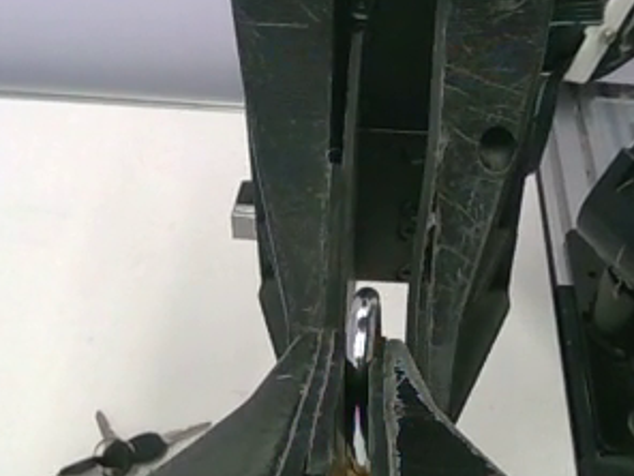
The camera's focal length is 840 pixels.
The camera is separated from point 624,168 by 48.4 centimeters.
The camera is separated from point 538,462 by 51.1 centimeters.
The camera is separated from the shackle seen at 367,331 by 14.1 centimeters.
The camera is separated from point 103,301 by 60.5 centimeters.
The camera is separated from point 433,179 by 17.8 centimeters.
